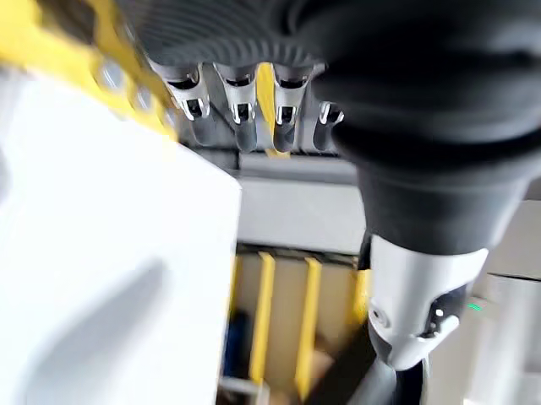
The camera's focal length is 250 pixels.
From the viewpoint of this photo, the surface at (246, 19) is 6.2 centimetres away.
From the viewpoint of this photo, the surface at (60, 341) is 17.0 centimetres away.
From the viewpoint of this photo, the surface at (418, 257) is 6.6 centimetres away.
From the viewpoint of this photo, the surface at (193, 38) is 7.3 centimetres away.
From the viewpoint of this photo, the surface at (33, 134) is 13.4 centimetres away.
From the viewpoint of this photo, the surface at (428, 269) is 6.6 centimetres away.
